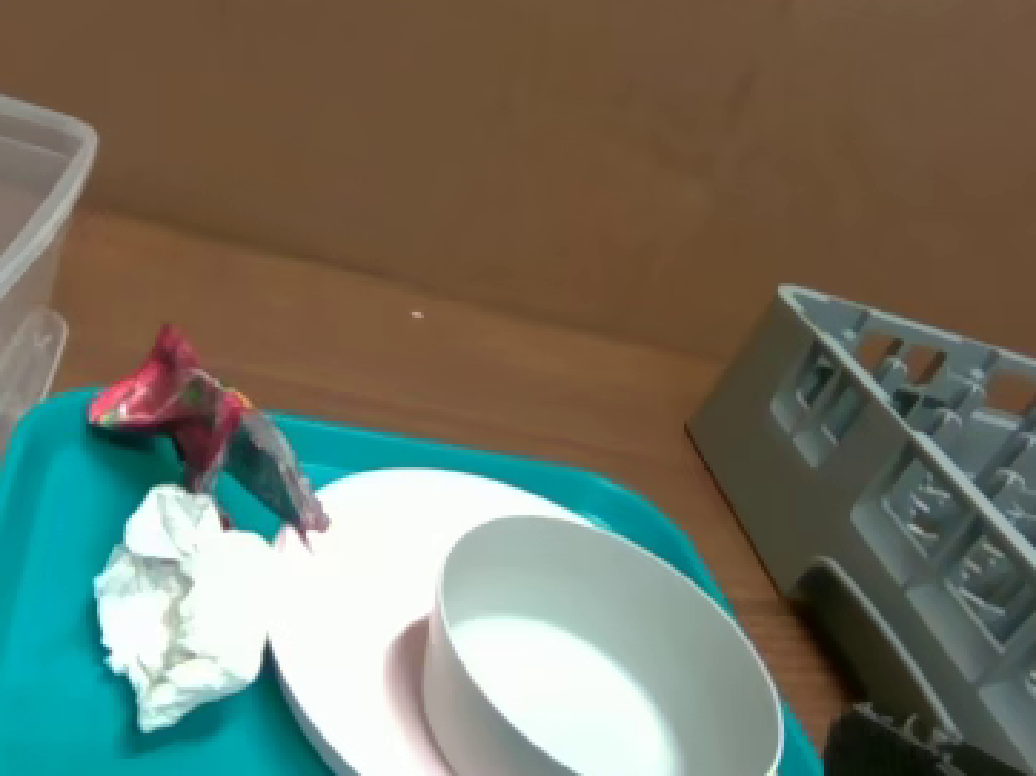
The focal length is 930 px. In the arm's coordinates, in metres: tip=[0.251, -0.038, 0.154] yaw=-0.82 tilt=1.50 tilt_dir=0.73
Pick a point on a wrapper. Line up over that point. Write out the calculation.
Wrapper: at (196, 405)
Going straight down, the gripper lands: below the picture
Gap right in the picture ~ -0.035 m
Gap up in the picture ~ 0.215 m
Picture right, in the arm's axes = (cos(yaw), sin(yaw)) = (cos(-0.82), sin(-0.82)) = (0.682, -0.731)
Picture up, in the arm's axes = (-sin(yaw), cos(yaw)) = (0.731, 0.682)
Move = gap right * picture right + gap up * picture up = -0.035 * (0.682, -0.731) + 0.215 * (0.731, 0.682) = (0.133, 0.172) m
New position = tip + move = (0.251, -0.038) + (0.133, 0.172) = (0.384, 0.134) m
Length of the move = sqrt(0.133**2 + 0.172**2) = 0.217 m
Lined up already (within 0.02 m)? 0.217 >= 0.02, so no
